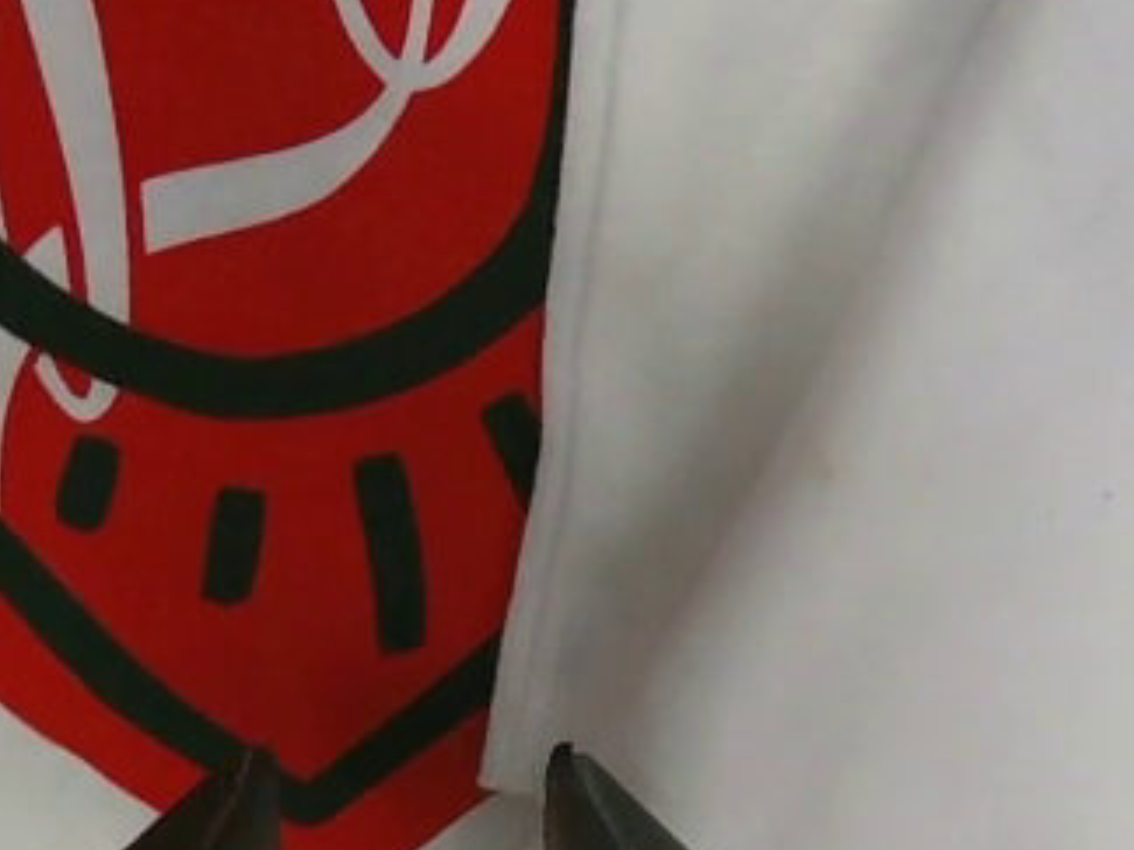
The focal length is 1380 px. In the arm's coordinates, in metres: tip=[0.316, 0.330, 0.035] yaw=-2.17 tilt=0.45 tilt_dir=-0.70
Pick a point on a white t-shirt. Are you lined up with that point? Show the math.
White t-shirt: at (1016, 554)
Spot straight below the gripper: (400, 677)
Offset right in the image: about 0.074 m
Offset up in the image: about 0.016 m
Image right, in the arm's axes = (cos(yaw), sin(yaw)) = (cos(-2.17), sin(-2.17)) = (-0.564, -0.826)
Image up, in the arm's axes = (-sin(yaw), cos(yaw)) = (0.826, -0.564)
Move = offset right * image right + offset up * image up = 0.074 * (-0.564, -0.826) + 0.016 * (0.826, -0.564) = (-0.029, -0.070) m
New position = tip + move = (0.316, 0.330) + (-0.029, -0.070) = (0.287, 0.260) m
Length of the move = sqrt((-0.029)^2 + (-0.070)^2) = 0.076 m
Lined up (within 0.02 m)? 0.076 >= 0.02, so no
